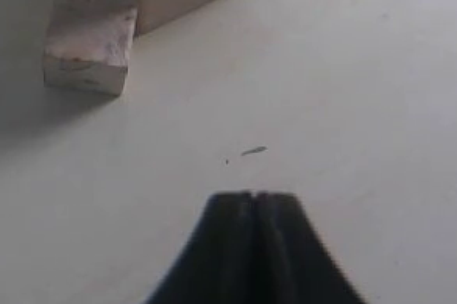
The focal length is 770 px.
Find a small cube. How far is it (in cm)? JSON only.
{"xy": [91, 27], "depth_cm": 36.1}
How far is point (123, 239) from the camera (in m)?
0.365
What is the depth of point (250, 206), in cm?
11.1
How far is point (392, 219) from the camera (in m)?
0.397
